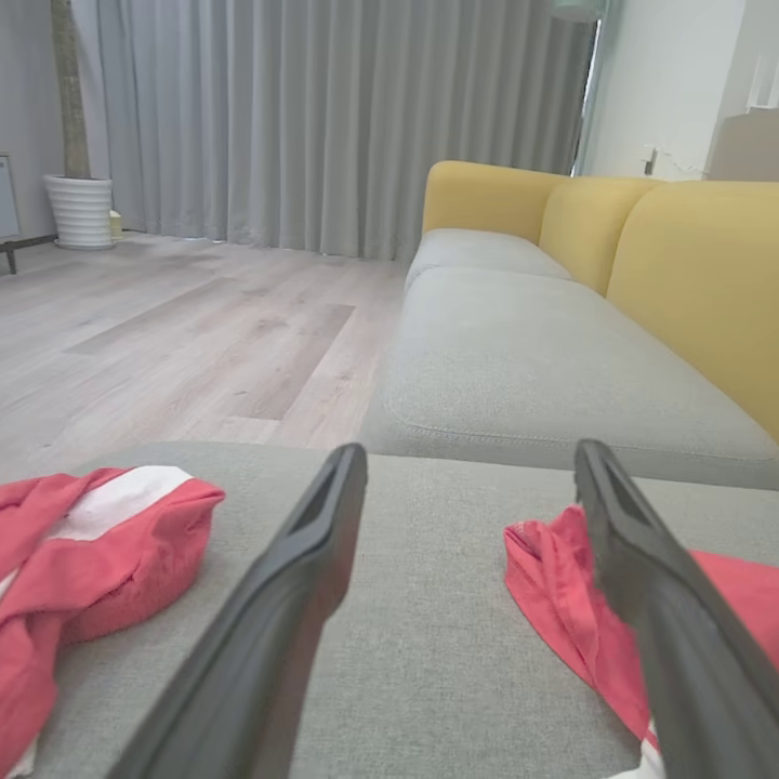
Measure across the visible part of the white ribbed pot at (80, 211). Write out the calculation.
True size ≈ 28.8 cm
Edges: (53, 213), (110, 210)
Apparent size = sqrt((110 - 53)^2 + (213 - 210)^2) = 57 px
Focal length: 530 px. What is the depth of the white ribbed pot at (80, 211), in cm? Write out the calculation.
Distance from the camera = focal length * true size / apparent size = 530 * 28.8 / 57 = 267.8 cm
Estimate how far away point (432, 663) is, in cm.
26.8
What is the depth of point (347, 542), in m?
0.088
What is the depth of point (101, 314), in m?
1.880
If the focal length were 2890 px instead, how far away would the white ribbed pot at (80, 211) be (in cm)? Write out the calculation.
Distance from the camera = focal length * true size / apparent size = 2890 * 28.8 / 57 = 1460.2 cm
